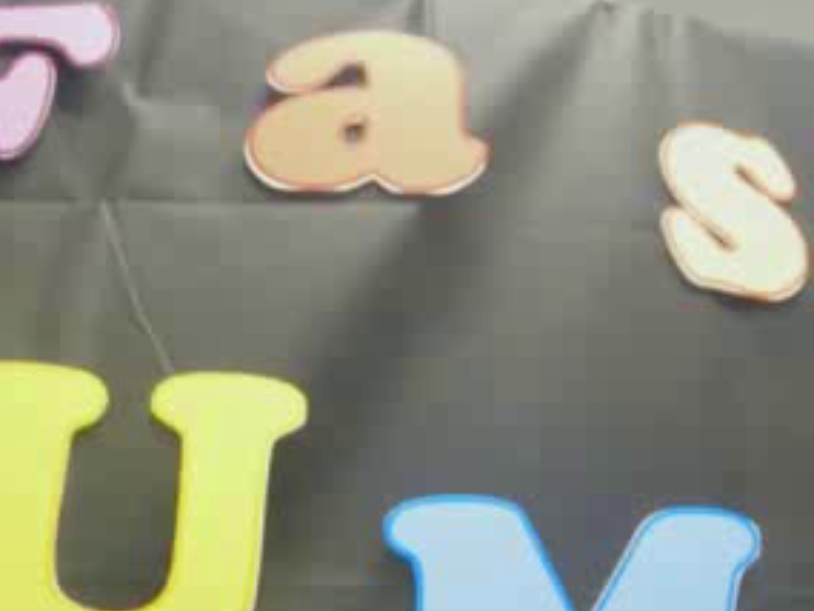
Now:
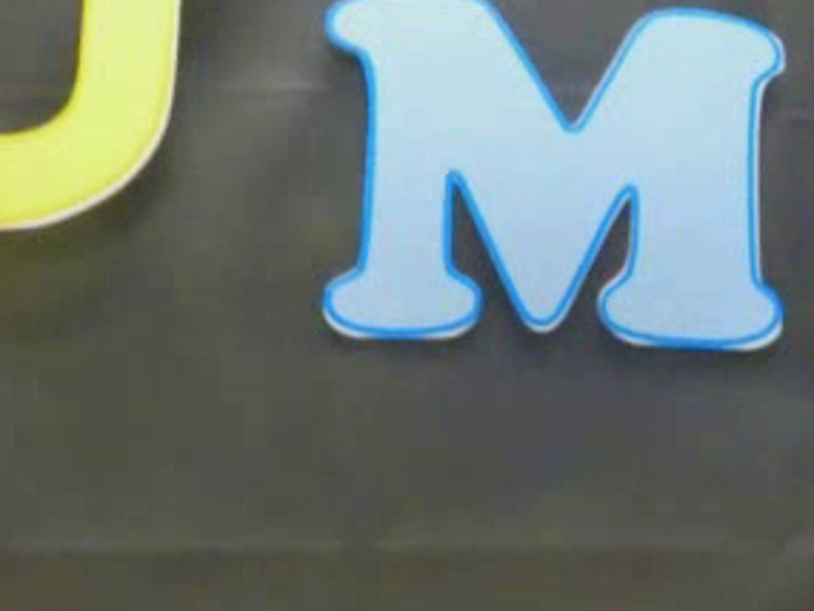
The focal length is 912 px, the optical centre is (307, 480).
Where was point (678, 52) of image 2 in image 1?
[674, 552]
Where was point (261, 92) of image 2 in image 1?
[327, 587]
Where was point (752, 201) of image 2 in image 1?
out of view
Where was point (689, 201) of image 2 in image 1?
out of view
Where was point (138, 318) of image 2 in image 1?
out of view
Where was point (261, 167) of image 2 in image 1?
out of view
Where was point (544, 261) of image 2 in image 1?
out of view
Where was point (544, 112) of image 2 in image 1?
out of view
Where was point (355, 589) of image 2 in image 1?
out of view
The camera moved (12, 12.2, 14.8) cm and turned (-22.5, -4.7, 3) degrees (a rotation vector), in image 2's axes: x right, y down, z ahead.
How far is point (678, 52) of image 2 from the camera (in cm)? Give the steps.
Same point in image 1: (674, 552)
Lens distortion: too large to triangulate
Depth ≈ 61.4 cm
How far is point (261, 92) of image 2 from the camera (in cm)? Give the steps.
Same point in image 1: (327, 587)
Lens distortion: too large to triangulate
Depth ≈ 63.7 cm
